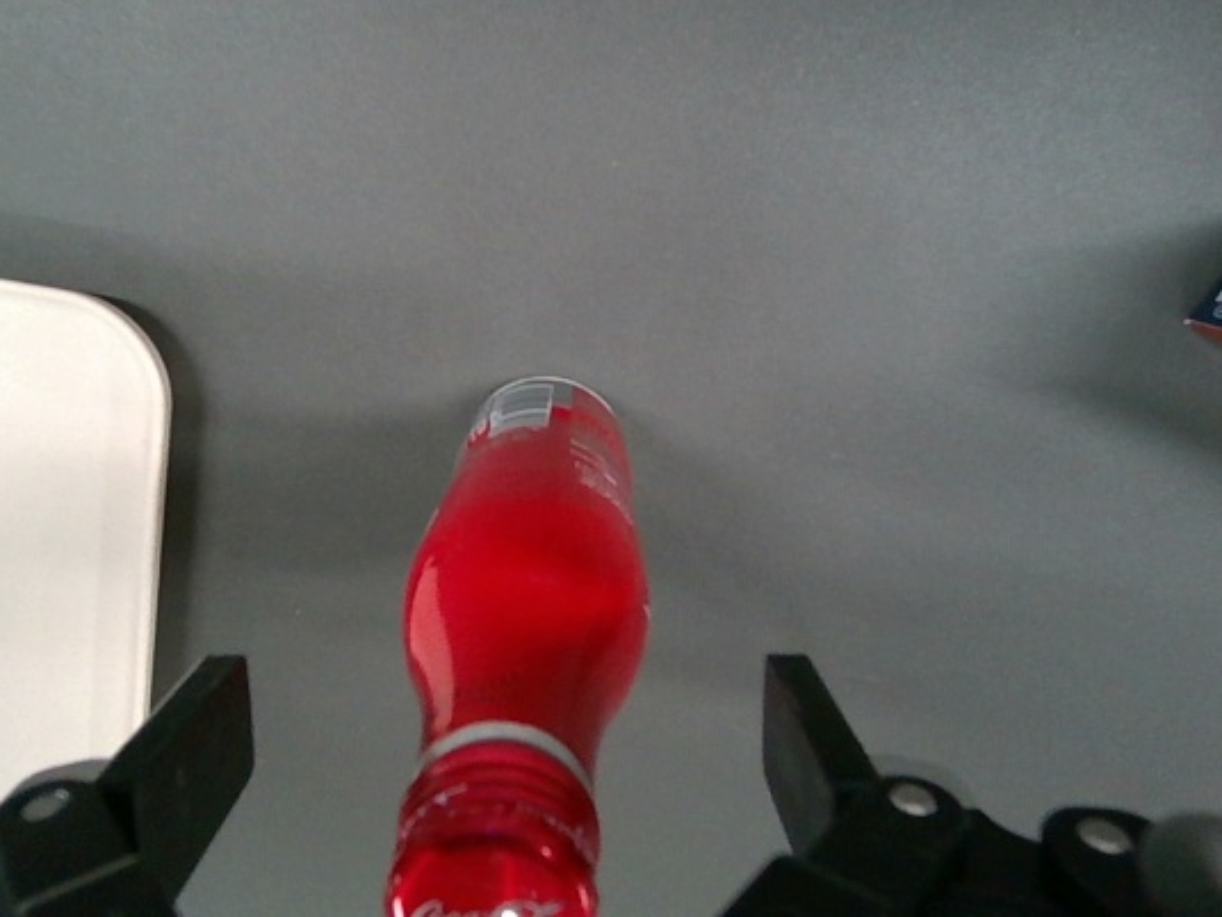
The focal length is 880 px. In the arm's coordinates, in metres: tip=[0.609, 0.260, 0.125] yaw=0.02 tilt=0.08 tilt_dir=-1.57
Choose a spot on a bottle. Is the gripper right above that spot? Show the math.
Bottle: at (525, 619)
Where the gripper would land: (498, 672)
Gap right in the picture ≈ 0.005 m
Gap up in the picture ≈ 0.010 m
Picture right, in the arm's axes = (cos(yaw), sin(yaw)) = (cos(0.02), sin(0.02)) = (1.000, 0.020)
Picture up, in the arm's axes = (-sin(yaw), cos(yaw)) = (-0.020, 1.000)
Move = gap right × picture right + gap up × picture up = 0.005 × (1.000, 0.020) + 0.010 × (-0.020, 1.000) = (0.005, 0.010) m
Target = tip + move = (0.609, 0.260) + (0.005, 0.010) = (0.614, 0.270) m
Length of the move = √(0.005² + 0.010²) = 0.011 m
Lined up (within 0.02 m)? 0.011 < 0.02, so yes
